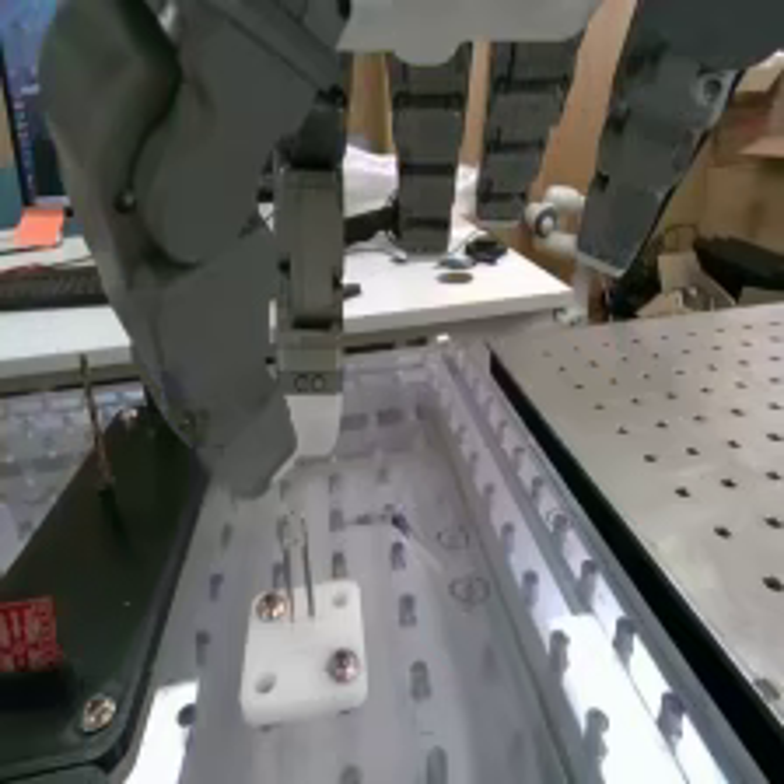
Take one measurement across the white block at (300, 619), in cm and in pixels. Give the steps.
True size ≈ 3.9 cm
Opposite edges: (250, 619), (362, 619)
Size in pixels = 362 − 250 = 112 px
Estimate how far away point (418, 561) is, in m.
0.198
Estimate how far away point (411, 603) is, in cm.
18.1
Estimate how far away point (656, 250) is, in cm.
285.4
